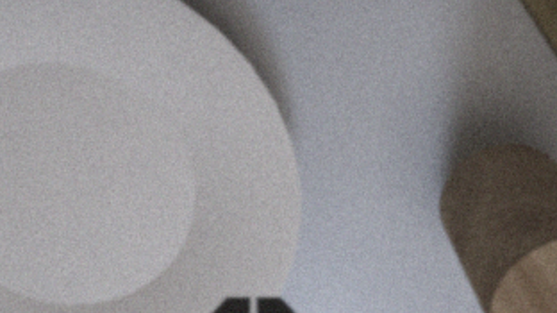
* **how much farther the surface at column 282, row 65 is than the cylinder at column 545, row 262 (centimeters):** 4.3
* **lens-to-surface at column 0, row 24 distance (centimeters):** 22.5
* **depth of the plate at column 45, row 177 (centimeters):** 25.3
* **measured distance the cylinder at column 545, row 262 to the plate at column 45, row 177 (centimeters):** 16.0
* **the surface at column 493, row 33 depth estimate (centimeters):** 24.1
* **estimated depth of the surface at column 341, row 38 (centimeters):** 24.0
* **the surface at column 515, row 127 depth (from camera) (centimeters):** 25.4
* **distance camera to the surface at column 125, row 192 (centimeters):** 25.6
